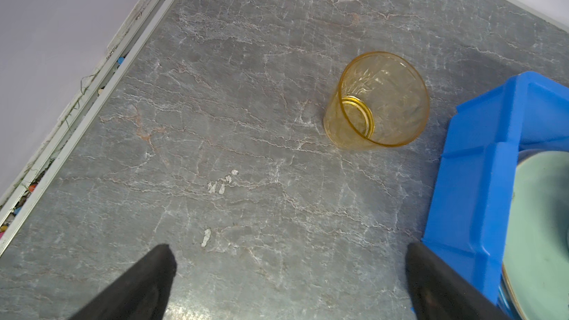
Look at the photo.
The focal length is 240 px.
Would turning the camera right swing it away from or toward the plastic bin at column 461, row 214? toward
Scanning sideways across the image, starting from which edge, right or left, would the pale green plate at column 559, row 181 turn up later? left
